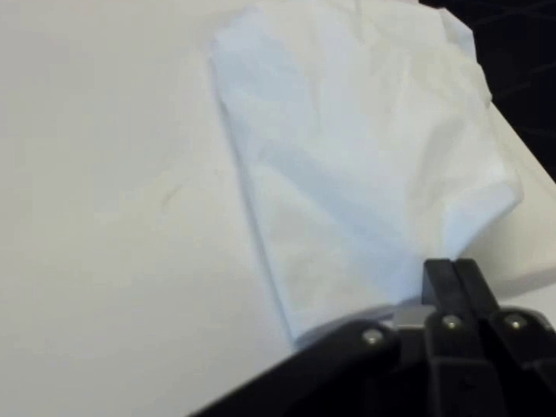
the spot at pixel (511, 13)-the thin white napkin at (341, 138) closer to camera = The thin white napkin at (341, 138)
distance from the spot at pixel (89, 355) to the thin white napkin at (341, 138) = 10 centimetres
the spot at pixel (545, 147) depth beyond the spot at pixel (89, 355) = 111 centimetres
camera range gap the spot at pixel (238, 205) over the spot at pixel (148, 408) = 3 centimetres
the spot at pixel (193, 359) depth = 16 centimetres
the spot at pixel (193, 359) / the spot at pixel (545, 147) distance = 130 centimetres
